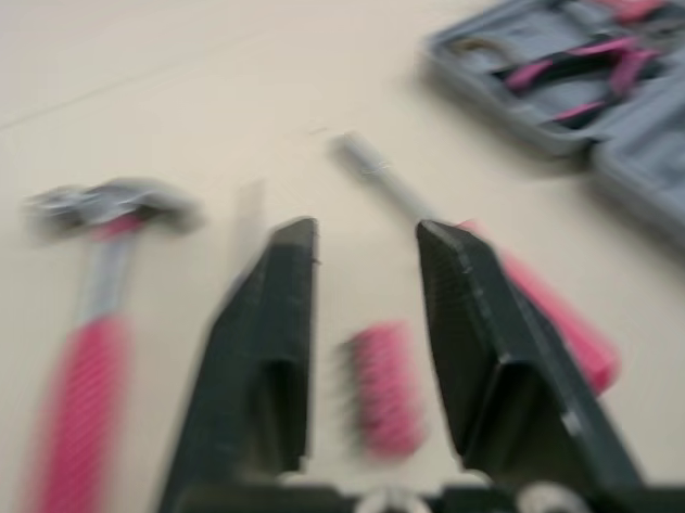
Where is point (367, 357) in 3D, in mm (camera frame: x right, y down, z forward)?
(10, 41, 173)

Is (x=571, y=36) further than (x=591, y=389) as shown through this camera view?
Yes

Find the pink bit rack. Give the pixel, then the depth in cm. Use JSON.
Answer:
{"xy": [377, 392], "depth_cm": 16.4}

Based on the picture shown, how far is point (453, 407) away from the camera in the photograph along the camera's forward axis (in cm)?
7.2

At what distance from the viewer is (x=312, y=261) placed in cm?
7.6

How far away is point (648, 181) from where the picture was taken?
0.710 feet

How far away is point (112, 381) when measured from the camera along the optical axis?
17.2 cm

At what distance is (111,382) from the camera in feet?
0.561

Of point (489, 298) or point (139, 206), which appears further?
point (139, 206)

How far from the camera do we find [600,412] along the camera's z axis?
0.196 feet

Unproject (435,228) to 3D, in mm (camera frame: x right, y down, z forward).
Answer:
(19, -6, 87)

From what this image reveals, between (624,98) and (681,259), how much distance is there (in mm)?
110

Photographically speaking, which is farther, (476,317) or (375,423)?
(375,423)

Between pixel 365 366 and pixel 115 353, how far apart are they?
10.6cm

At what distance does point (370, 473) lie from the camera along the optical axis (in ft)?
0.499

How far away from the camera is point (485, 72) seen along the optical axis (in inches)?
10.76

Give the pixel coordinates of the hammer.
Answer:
(94, 311)
